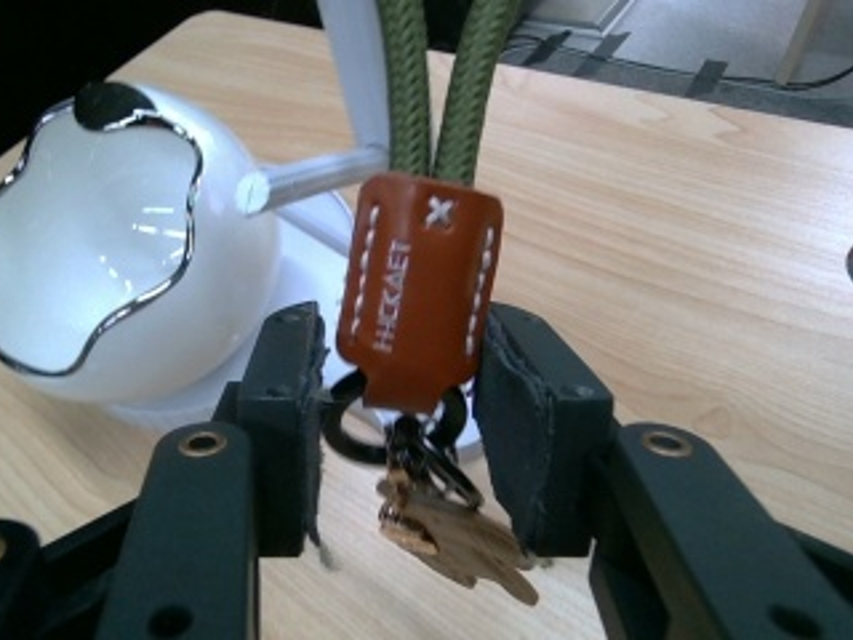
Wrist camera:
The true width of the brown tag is 2.2 cm.
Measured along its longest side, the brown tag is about 3.6 cm.
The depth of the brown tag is 8.5 cm.
